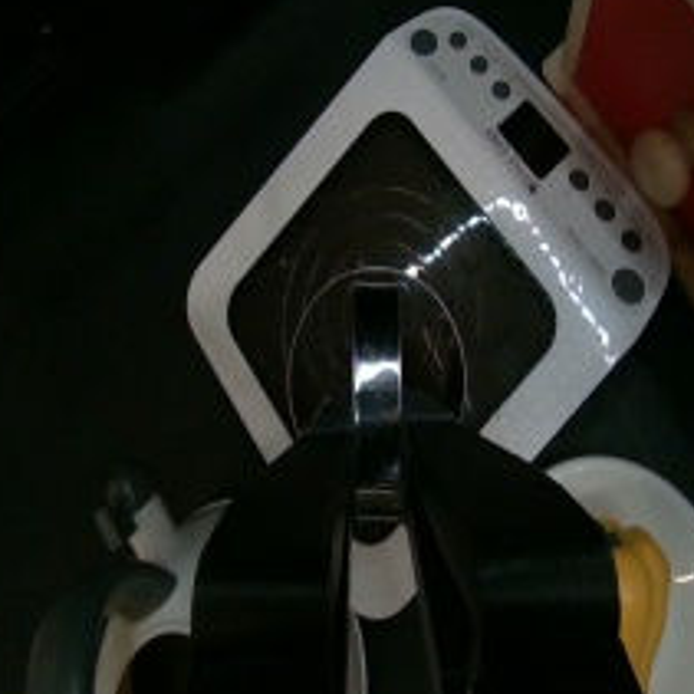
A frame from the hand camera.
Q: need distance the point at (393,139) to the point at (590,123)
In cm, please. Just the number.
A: 8.9
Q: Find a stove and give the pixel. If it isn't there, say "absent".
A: (268,241)
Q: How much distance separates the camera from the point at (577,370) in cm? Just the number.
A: 20.1
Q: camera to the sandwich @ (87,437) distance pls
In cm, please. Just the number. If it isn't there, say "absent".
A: absent
